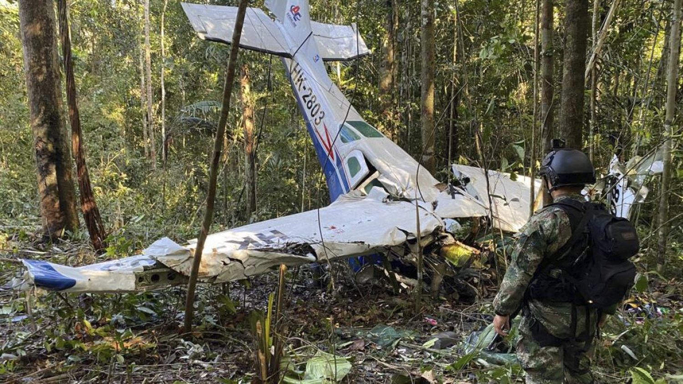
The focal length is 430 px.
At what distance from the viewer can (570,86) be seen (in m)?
3.90

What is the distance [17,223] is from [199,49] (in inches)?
284

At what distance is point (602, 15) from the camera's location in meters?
8.35

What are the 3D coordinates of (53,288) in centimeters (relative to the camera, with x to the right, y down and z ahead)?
(-212, 71, 312)

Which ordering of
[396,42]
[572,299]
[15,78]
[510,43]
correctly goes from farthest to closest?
1. [15,78]
2. [396,42]
3. [510,43]
4. [572,299]

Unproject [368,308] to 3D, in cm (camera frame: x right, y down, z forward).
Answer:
(31, 136, 496)

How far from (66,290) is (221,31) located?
5369 mm

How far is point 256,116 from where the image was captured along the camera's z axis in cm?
1296

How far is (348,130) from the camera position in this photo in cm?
688

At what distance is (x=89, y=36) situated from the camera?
17.7 metres

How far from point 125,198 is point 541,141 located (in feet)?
30.9

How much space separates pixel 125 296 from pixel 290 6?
645 centimetres

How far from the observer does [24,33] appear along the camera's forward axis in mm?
6480

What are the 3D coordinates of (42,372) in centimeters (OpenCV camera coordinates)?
(-220, 133, 313)

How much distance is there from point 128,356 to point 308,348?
56.8 inches

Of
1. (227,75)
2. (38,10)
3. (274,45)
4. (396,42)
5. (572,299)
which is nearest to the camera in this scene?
(572,299)

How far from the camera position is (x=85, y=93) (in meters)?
15.4

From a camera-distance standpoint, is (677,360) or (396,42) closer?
(677,360)

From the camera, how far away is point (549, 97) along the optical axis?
425 cm

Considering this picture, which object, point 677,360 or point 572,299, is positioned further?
point 677,360

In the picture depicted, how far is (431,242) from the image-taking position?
486 centimetres

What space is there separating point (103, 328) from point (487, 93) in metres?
10.6

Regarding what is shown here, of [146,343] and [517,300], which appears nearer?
[517,300]
